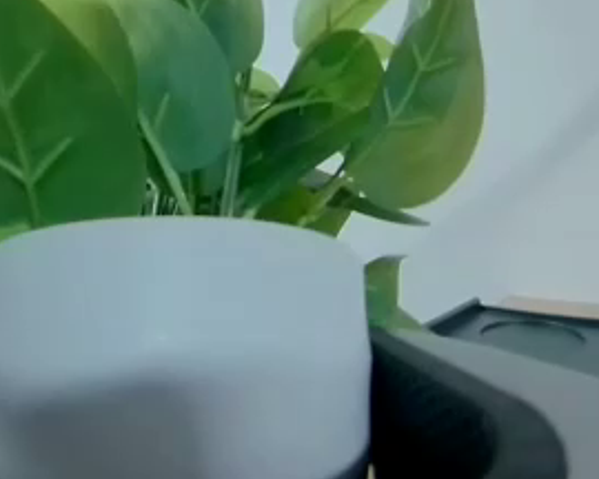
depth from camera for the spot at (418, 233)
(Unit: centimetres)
Somewhere near 80.3cm.
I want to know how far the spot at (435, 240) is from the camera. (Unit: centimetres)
Estimated at 77.0cm.
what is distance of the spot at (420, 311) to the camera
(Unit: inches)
The depth is 31.8in.
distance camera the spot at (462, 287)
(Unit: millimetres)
Its depth is about 728mm.
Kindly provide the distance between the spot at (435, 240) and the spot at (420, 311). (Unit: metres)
About 0.162m.
